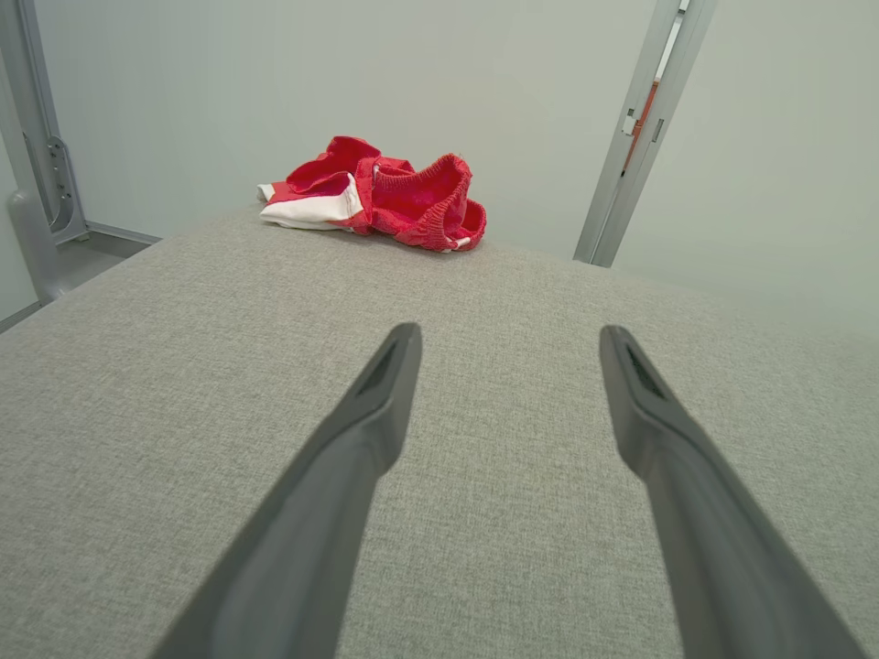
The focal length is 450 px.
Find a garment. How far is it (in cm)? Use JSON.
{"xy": [355, 190], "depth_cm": 39.4}
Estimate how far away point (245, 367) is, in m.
0.253
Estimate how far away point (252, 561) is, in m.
0.056
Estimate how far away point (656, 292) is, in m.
0.451
